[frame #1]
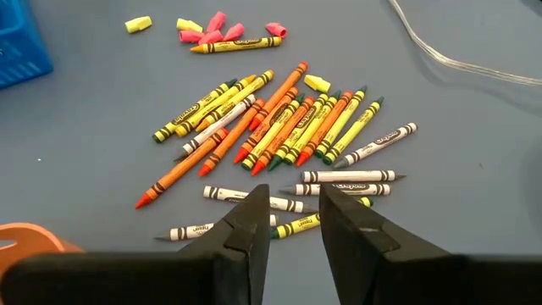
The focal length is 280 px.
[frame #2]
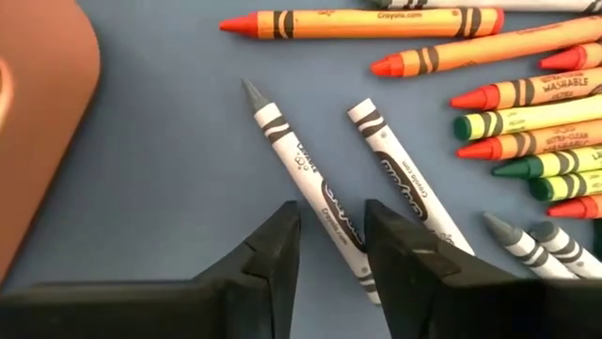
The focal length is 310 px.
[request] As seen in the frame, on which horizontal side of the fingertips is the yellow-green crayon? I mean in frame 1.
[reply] left
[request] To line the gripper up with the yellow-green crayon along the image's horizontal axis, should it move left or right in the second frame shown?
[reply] right
